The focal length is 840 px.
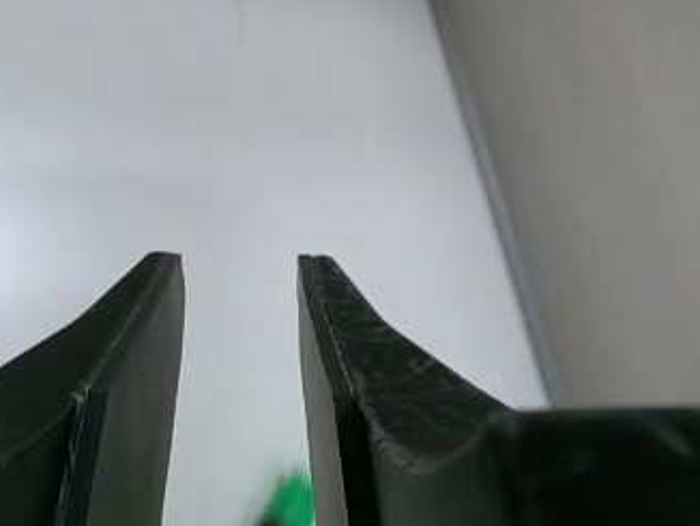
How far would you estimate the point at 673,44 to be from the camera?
696 millimetres

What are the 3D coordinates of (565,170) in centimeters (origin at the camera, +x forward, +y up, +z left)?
(76.6, 8.4, -19.1)

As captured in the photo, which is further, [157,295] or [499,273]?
[499,273]

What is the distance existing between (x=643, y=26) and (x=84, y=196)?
51.1 centimetres

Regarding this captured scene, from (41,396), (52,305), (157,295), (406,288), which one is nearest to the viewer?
(41,396)

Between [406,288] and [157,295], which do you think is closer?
[157,295]

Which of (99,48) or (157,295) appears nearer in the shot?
(157,295)

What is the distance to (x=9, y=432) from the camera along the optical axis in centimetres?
7.1

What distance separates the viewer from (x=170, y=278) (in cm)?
13.2

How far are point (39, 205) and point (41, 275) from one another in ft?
0.11

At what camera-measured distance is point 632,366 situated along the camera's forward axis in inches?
29.40

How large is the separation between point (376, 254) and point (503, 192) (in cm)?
24.7

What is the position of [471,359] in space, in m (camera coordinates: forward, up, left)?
(0.642, -0.070, -0.088)

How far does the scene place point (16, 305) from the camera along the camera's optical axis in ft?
1.20

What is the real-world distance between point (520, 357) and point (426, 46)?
272mm

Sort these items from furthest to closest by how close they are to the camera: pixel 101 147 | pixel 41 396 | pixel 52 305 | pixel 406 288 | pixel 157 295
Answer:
pixel 406 288 → pixel 101 147 → pixel 52 305 → pixel 157 295 → pixel 41 396

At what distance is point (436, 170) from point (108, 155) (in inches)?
12.54

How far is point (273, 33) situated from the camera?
1.838ft

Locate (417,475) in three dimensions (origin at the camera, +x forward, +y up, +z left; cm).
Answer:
(4.5, -1.1, -0.3)

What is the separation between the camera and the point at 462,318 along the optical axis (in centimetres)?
64.9

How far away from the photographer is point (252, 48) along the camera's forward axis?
0.54 metres

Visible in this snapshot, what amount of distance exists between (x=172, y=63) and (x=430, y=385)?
0.43 m

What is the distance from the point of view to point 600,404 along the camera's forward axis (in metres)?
0.77
